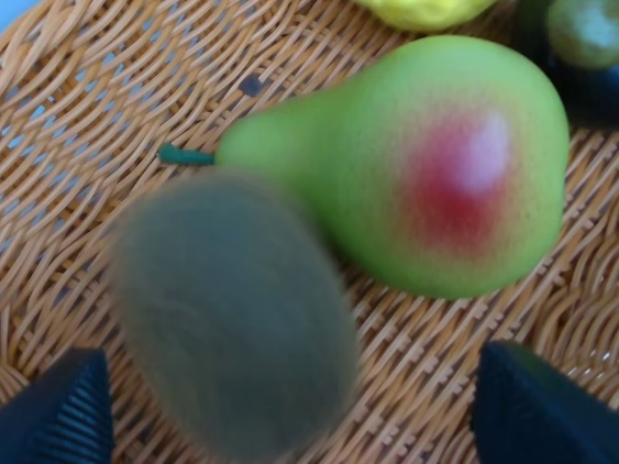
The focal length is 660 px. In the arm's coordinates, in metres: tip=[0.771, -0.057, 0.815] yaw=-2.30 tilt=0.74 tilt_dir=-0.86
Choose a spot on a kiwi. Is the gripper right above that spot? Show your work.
Kiwi: pixel (234, 327)
Going straight down, the gripper lands at: (269, 380)
Error right in the picture ≈ -0.008 m
Error up in the picture ≈ 0.012 m
Picture right, in the arm's axes = (cos(yaw), sin(yaw)) = (cos(-2.30), sin(-2.30)) = (-0.666, -0.746)
Picture up, in the arm's axes = (-sin(yaw), cos(yaw)) = (0.746, -0.666)
Move = error right × picture right + error up × picture up = -0.008 × (-0.666, -0.746) + 0.012 × (0.746, -0.666) = (0.014, -0.002) m
New position = tip + move = (0.771, -0.057) + (0.014, -0.002) = (0.785, -0.059) m
Length of the move = √(0.014² + (-0.002)²) = 0.014 m
Lined up (within 0.02 m)? 0.014 < 0.02, so yes
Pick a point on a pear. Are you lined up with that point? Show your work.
Pear: pixel (432, 167)
Going straight down, the gripper lands at: (269, 380)
Error right in the picture ≈ 0.037 m
Error up in the picture ≈ 0.048 m
Picture right, in the arm's axes = (cos(yaw), sin(yaw)) = (cos(-2.30), sin(-2.30)) = (-0.666, -0.746)
Picture up, in the arm's axes = (-sin(yaw), cos(yaw)) = (0.746, -0.666)
Move = error right × picture right + error up × picture up = 0.037 × (-0.666, -0.746) + 0.048 × (0.746, -0.666) = (0.011, -0.060) m
New position = tip + move = (0.771, -0.057) + (0.011, -0.060) = (0.782, -0.117) m
Length of the move = √(0.011² + (-0.060)²) = 0.061 m
Lined up (within 0.02 m)? 0.061 ≥ 0.02, so no
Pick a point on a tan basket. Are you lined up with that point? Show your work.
Tan basket: pixel (47, 156)
Going straight down, the gripper lands at: (269, 380)
Error right in the picture ≈ -0.062 m
Error up in the picture ≈ 0.067 m
Picture right, in the arm's axes = (cos(yaw), sin(yaw)) = (cos(-2.30), sin(-2.30)) = (-0.666, -0.746)
Picture up, in the arm's axes = (-sin(yaw), cos(yaw)) = (0.746, -0.666)
Move = error right × picture right + error up × picture up = -0.062 × (-0.666, -0.746) + 0.067 × (0.746, -0.666) = (0.091, 0.002) m
New position = tip + move = (0.771, -0.057) + (0.091, 0.002) = (0.862, -0.055) m
Length of the move = √(0.091² + 0.002²) = 0.091 m
Lined up (within 0.02 m)? 0.091 ≥ 0.02, so no
